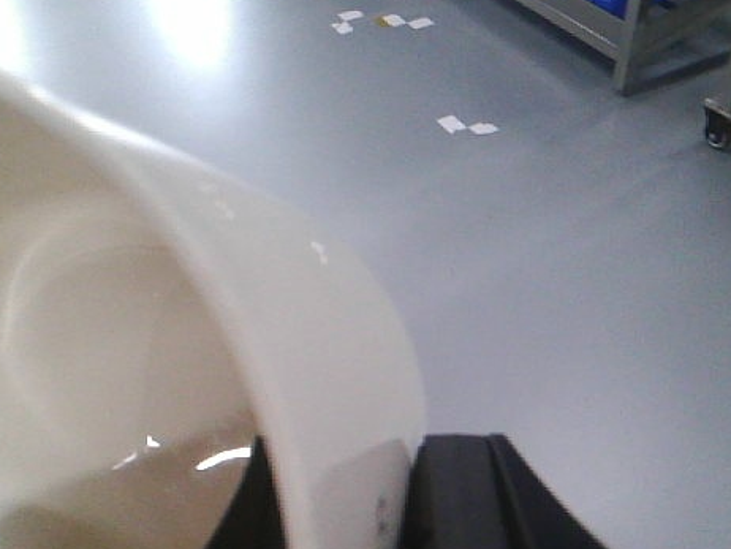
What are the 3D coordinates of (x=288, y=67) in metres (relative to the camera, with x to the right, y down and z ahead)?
(-0.205, -0.556, 2.108)

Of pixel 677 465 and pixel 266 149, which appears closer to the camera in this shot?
pixel 677 465

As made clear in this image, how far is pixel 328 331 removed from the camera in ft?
0.41

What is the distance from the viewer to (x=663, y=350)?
134.6 cm

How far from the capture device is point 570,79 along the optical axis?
6.490 feet

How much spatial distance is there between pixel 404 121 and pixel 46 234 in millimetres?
1766

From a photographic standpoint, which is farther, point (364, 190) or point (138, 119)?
point (138, 119)

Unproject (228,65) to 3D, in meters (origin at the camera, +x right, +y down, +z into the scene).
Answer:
(-0.369, -0.565, 2.134)

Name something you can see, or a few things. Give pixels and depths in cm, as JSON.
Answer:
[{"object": "grey floor", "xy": [633, 291], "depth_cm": 144.9}]

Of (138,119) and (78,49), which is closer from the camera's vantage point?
(138,119)

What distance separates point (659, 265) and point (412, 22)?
110.7 cm

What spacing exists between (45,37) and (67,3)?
0.671 ft

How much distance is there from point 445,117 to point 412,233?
0.42m

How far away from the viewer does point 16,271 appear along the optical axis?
0.585 ft

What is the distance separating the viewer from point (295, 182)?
5.738ft

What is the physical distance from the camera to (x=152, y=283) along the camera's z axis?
0.18 metres

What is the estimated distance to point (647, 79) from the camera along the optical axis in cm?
195.8

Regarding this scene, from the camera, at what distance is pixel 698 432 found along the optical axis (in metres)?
1.23
